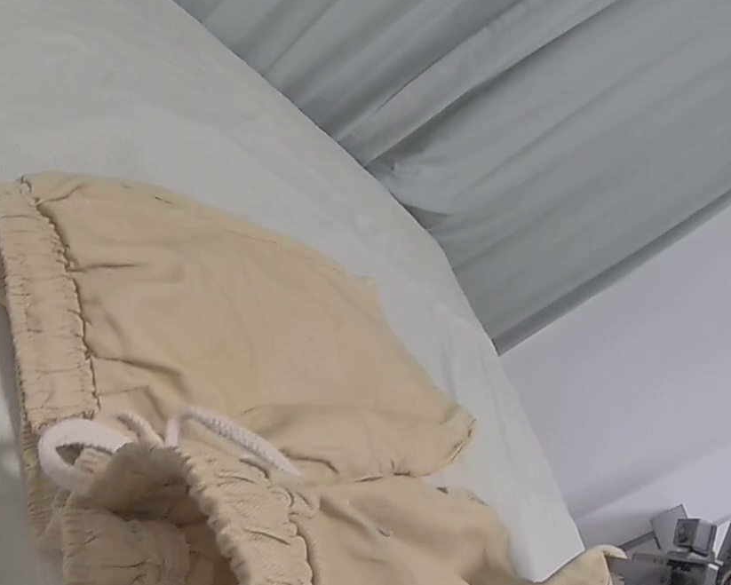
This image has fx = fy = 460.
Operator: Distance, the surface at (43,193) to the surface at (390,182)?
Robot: That's roughly 4.5 ft.
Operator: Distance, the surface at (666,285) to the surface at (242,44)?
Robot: That's roughly 6.5 ft.
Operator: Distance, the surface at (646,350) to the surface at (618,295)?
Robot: That's roughly 0.9 ft.
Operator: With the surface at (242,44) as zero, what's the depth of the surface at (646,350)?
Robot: Approximately 3.1 ft.
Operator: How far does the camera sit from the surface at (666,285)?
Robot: Depth: 6.7 ft.
